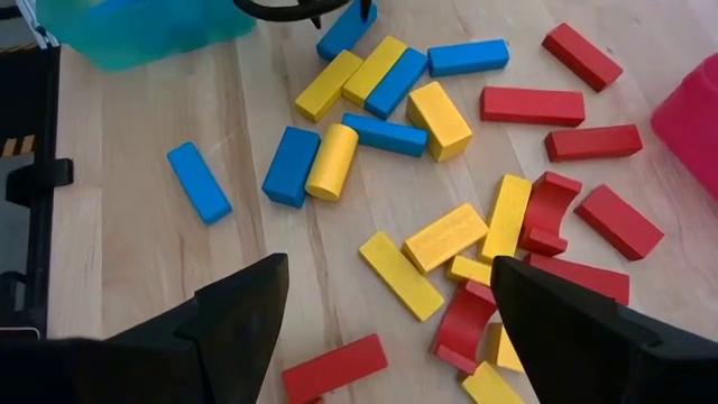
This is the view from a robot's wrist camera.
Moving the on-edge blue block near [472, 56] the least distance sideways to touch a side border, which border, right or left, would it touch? Right.
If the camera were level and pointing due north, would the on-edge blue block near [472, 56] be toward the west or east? East.
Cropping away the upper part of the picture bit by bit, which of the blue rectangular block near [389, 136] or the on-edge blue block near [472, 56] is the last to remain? The blue rectangular block.
